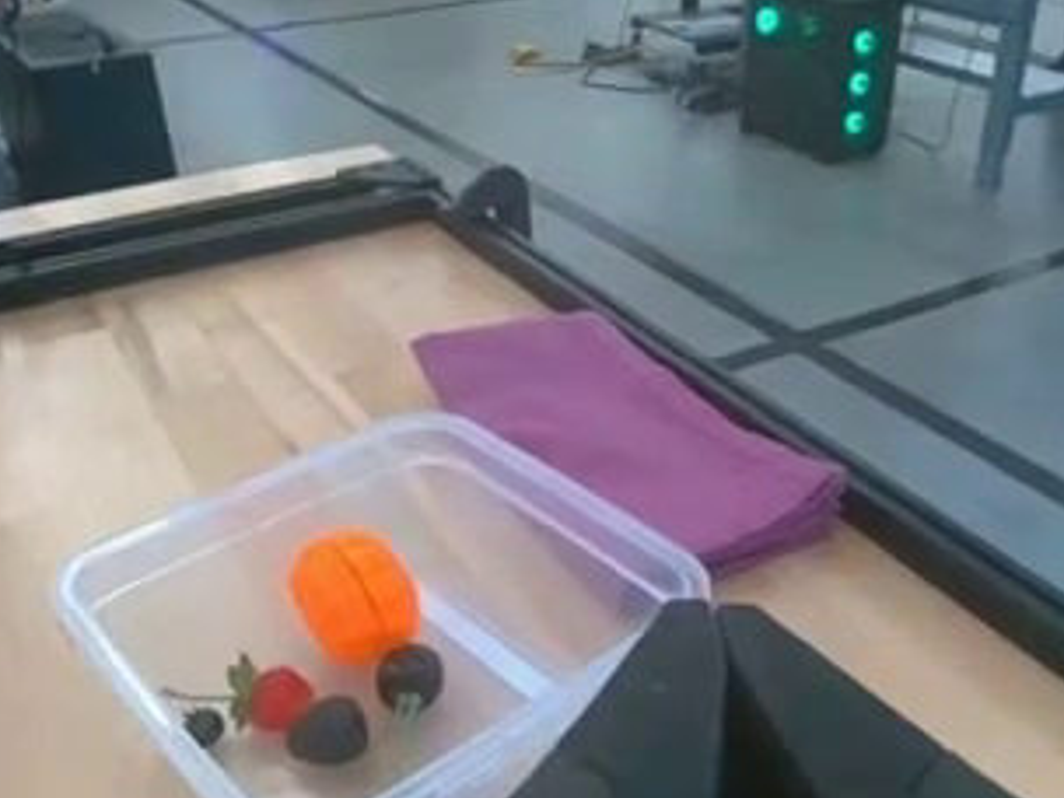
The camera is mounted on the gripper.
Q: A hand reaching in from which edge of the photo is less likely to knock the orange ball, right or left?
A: Right
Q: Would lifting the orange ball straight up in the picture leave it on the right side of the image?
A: No
